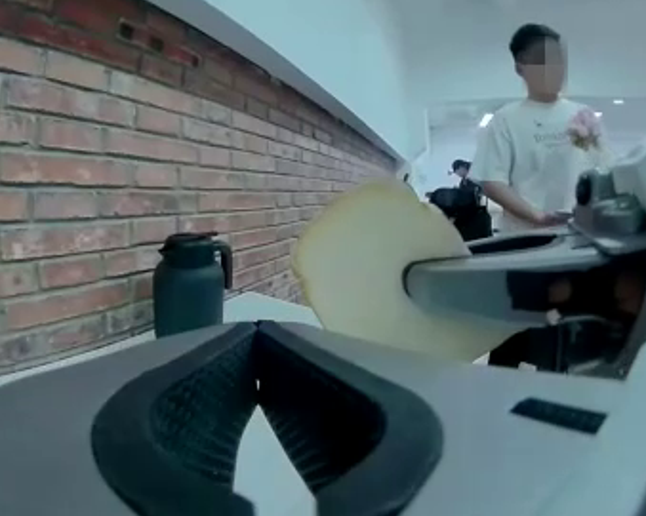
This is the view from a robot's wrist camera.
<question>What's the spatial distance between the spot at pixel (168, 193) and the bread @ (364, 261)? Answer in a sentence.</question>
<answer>Measured point to point, the spot at pixel (168, 193) and the bread @ (364, 261) are 50.7 cm apart.</answer>
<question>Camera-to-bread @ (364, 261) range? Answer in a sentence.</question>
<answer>From the lens, the bread @ (364, 261) is about 17.9 cm away.</answer>
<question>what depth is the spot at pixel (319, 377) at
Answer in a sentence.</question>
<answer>The camera is separated from the spot at pixel (319, 377) by 8.5 cm.</answer>
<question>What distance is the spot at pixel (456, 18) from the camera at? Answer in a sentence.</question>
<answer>From the lens, the spot at pixel (456, 18) is about 238.6 cm away.</answer>
